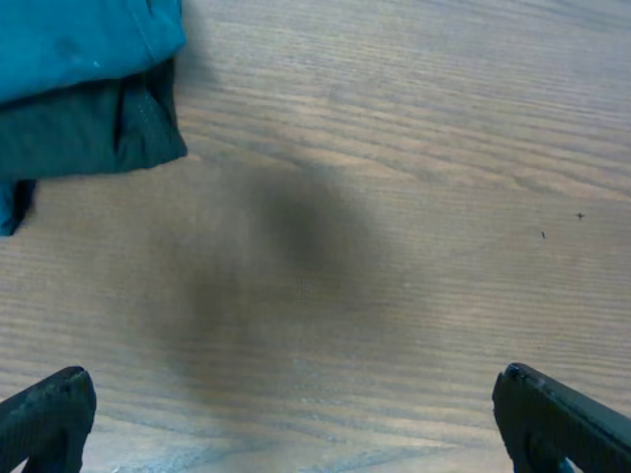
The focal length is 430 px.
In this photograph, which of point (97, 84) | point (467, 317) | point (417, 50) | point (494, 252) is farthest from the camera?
point (417, 50)

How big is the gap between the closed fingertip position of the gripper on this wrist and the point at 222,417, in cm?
17.0

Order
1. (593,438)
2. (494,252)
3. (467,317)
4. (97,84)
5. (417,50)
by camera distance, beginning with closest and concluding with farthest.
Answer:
(593,438) → (97,84) → (467,317) → (494,252) → (417,50)

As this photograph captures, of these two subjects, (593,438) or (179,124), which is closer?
(593,438)

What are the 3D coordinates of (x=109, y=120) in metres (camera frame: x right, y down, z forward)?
(-0.125, -0.071, 0.253)

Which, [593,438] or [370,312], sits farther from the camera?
[370,312]

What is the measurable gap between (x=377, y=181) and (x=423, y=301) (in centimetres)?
9.3

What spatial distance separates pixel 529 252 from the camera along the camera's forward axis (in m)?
0.314

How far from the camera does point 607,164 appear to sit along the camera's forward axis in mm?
358

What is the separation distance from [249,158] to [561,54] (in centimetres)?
31.3

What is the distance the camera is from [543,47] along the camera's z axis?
1.323 feet

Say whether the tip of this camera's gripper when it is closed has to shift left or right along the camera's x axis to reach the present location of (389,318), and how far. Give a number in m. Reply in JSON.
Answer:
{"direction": "right", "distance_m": 0.053}

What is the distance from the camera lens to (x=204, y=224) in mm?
286

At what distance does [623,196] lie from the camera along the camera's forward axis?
1.138 feet

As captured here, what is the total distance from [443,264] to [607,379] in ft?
0.417

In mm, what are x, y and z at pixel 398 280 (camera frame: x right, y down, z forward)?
(56, 30, 291)

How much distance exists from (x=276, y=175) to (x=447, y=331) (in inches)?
6.24

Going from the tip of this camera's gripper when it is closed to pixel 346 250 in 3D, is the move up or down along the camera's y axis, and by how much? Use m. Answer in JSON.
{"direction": "up", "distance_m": 0.024}

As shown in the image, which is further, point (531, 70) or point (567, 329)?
point (531, 70)

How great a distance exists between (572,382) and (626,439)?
0.256m

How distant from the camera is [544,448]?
8.3 cm

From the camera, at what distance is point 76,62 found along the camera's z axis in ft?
0.690

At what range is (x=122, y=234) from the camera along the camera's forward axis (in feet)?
0.902

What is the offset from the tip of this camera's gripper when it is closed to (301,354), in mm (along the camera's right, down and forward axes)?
(-4, 39, 168)

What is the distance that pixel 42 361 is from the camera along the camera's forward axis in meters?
0.239

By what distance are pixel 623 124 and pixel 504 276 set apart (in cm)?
19.9

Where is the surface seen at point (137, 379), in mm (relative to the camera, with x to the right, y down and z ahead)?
(-104, 83, 243)
